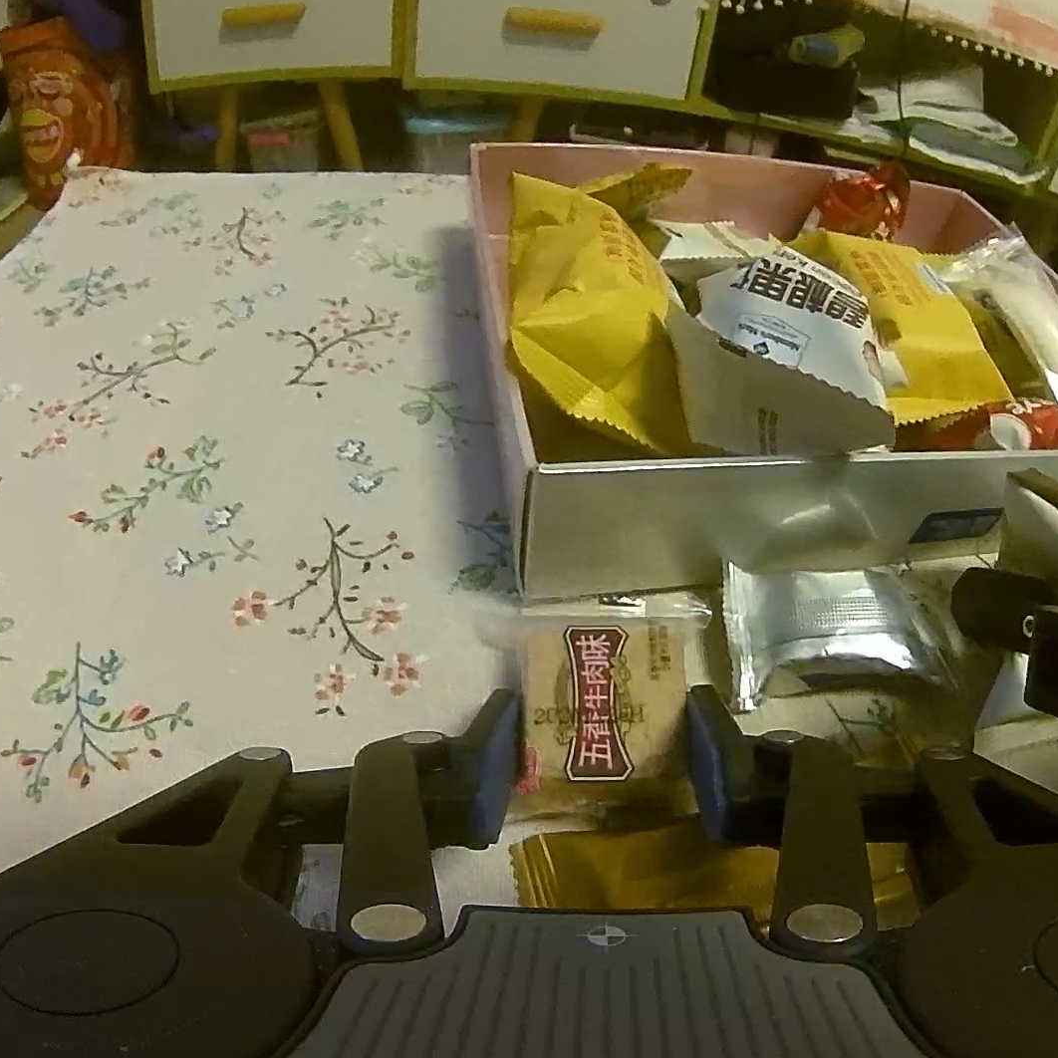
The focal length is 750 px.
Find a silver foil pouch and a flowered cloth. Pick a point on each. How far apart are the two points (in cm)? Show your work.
Silver foil pouch: pixel (804, 632), depth ≈ 18.1 cm
Flowered cloth: pixel (172, 501), depth ≈ 20.0 cm
Gap across the image ≈ 18.6 cm
Depth gap = 20.0 - 18.1 = 1.9 cm
Total distance = √(gap across the image² + depth gap²) = √(18.6² + 1.9²) = 18.7 cm
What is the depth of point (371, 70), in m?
0.832
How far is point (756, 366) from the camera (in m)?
0.169
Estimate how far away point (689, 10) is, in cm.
78.0
